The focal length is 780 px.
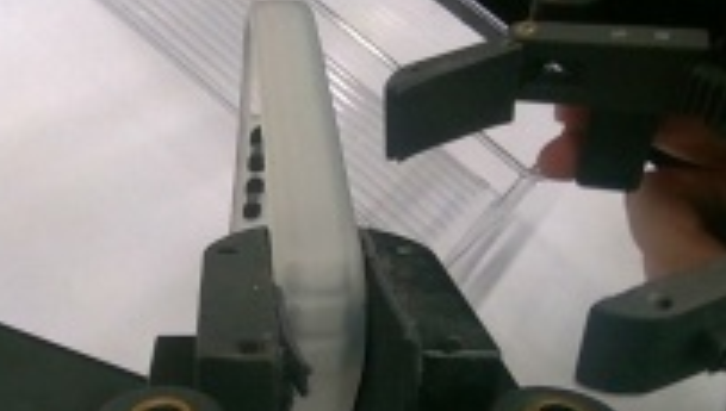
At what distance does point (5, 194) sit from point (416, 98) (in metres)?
0.16

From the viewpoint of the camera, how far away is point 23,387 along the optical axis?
223 mm

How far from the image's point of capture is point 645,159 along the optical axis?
9.66 inches

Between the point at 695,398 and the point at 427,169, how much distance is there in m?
0.17

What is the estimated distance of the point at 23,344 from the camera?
9.12 inches

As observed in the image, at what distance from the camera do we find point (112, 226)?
294mm

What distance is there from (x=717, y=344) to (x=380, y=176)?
0.25 meters

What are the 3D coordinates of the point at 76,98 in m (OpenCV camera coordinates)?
(-0.126, -0.048, 0.331)

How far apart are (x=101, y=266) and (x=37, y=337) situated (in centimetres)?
4.8

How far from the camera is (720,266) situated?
167mm

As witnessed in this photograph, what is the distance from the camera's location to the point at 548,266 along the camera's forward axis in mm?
420

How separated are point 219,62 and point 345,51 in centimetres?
8.9

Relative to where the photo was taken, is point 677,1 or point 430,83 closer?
point 430,83

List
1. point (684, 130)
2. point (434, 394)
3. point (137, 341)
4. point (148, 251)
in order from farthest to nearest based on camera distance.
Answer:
1. point (148, 251)
2. point (137, 341)
3. point (684, 130)
4. point (434, 394)

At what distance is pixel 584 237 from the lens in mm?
454

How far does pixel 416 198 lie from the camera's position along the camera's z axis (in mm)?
399

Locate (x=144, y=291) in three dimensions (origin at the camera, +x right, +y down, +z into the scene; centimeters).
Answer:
(-8.2, 3.2, 28.2)

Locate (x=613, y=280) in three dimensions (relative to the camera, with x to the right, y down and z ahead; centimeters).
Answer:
(13.1, 4.2, 44.1)

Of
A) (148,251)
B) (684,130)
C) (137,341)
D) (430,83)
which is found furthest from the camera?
(148,251)

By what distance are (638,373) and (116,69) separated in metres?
0.28

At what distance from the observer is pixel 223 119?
36.9 cm

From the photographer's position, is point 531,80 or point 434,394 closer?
point 434,394

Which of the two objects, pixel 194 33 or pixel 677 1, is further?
pixel 194 33
